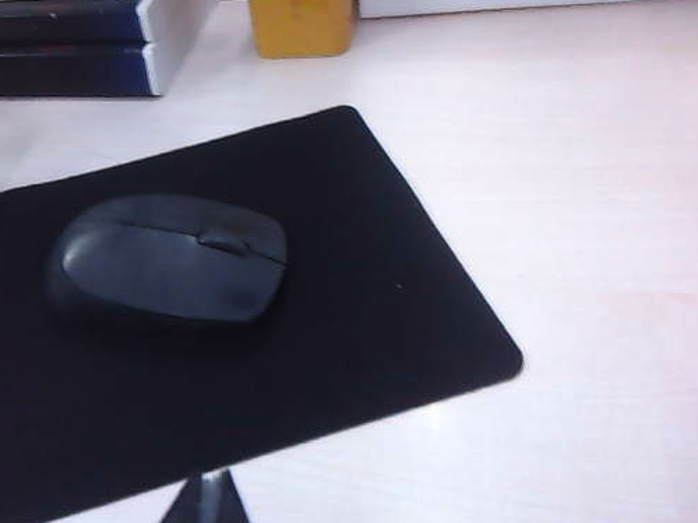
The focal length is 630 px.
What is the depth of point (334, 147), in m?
0.322
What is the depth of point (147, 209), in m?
0.250
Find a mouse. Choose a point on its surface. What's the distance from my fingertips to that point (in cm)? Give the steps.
Where the fingertips would meet: pixel (209, 481), depth ≈ 9.6 cm
Mouse: pixel (159, 261), depth ≈ 23.6 cm
Ahead = object depth - fingertip depth = 23.6 - 9.6 = 14.0 cm
Right of the fingertips ≈ -3.2 cm
Down from the fingertips ≈ -2.7 cm
Total distance = √(ahead² + right² + down²) = √(14.0² + (-3.2)² + (-2.7)²) = 14.6 cm
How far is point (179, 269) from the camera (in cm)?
23.5
